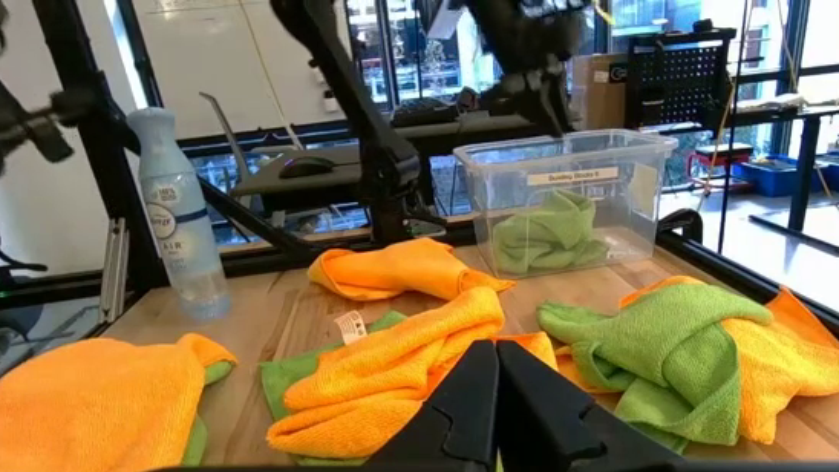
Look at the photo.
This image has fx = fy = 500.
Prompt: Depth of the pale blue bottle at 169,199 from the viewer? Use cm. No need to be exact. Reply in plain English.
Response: In this image, the depth of the pale blue bottle at 169,199 is roughly 53 centimeters.

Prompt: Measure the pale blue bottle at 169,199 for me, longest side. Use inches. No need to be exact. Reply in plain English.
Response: At full length, the pale blue bottle at 169,199 measures close to 9 inches.

